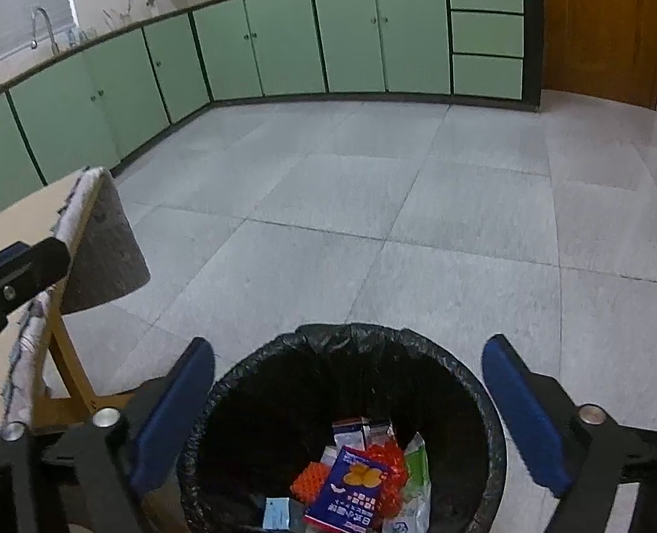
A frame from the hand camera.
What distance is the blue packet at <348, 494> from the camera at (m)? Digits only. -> 0.425
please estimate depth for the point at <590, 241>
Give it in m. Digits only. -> 0.871
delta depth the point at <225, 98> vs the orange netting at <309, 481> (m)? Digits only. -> 1.880
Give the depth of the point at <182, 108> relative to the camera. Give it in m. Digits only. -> 2.162
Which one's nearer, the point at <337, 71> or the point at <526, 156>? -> point at <526, 156>
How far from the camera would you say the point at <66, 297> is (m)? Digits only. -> 0.578
